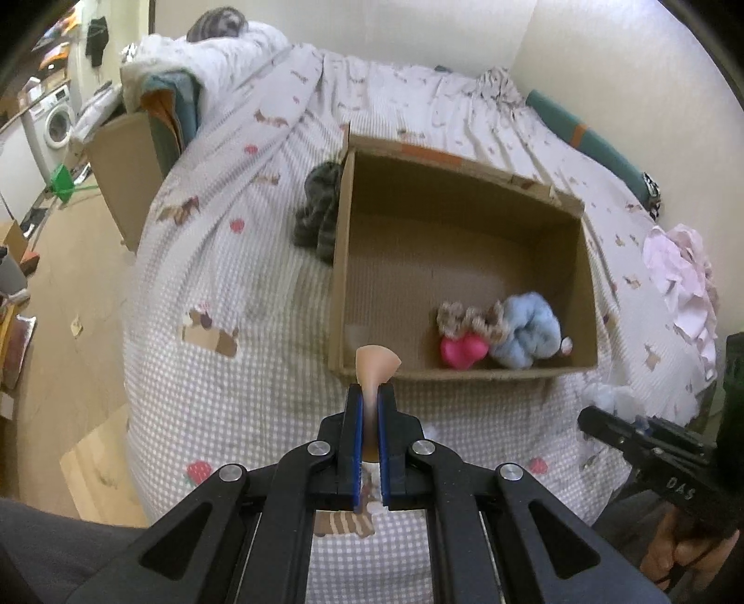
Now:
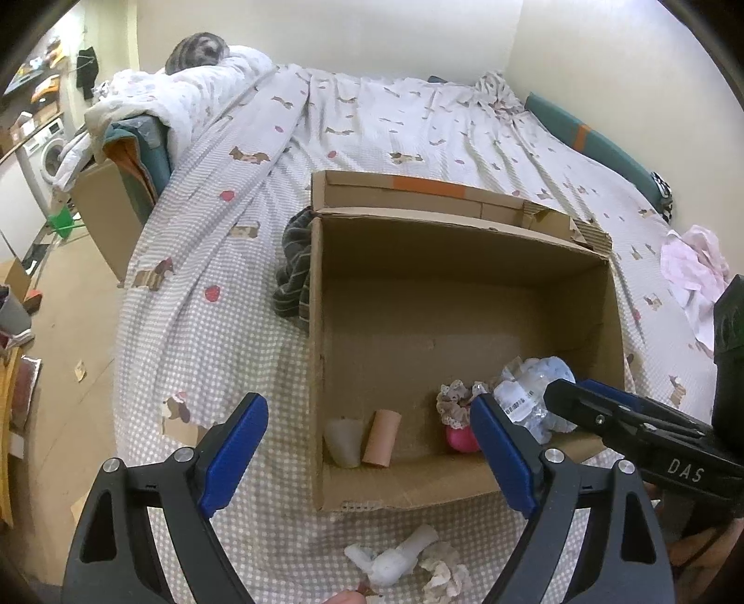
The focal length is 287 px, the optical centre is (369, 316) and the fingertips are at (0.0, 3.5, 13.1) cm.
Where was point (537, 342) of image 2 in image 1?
[522, 286]
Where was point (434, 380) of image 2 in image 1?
[434, 302]
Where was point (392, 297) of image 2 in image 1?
[400, 233]
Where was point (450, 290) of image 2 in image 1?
[448, 233]
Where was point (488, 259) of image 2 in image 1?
[480, 205]
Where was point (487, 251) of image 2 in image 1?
[480, 201]
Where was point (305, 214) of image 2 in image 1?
[325, 166]
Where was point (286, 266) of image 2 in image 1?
[306, 206]
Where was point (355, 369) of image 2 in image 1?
[366, 286]
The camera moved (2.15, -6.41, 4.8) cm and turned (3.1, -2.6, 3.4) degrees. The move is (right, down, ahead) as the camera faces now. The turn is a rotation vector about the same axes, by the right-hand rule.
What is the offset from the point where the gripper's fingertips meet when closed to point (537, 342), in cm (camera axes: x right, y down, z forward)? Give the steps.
Same point in image 1: (522, 286)
Lens distortion: too large to triangulate
Depth ≈ 29.0 cm
Right of the camera ≈ 19.5 cm
Down from the camera ≈ 3.1 cm
From the fingertips = (right, down, depth) − fingertips = (19.5, 3.1, 29.0) − (0.0, 3.5, 13.1) = (19.5, -0.4, 15.9) cm
Is that point where the fingertips would close? no
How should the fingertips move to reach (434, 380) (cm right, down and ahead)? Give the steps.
Same point in image 1: (434, 302)
Lens distortion: small
Without the rotation = (434, 302) rotated by (-3.1, 2.6, -3.4) degrees = (447, 313)
Parallax in y = 313 − 380 = -67 px
Pixels from centre = 313 − 316 = -3 px
Depth = (focal length × move down − pixels from centre × move ahead) ÷ parallax = (287 × (-6.41) − (-3) × 4.8) ÷ (-67) = (-1839.67 − (-14.4)) ÷ (-67) = -1825.27 ÷ (-67) = 27.2 cm
Right of the camera ≈ 6.5 cm
Down from the camera ≈ 6.3 cm
From the fingertips = (right, down, depth) − fingertips = (6.5, 6.3, 27.2) − (0.0, 3.5, 13.1) = (6.5, 2.8, 14.1) cm
Is that point where the fingertips would close? no
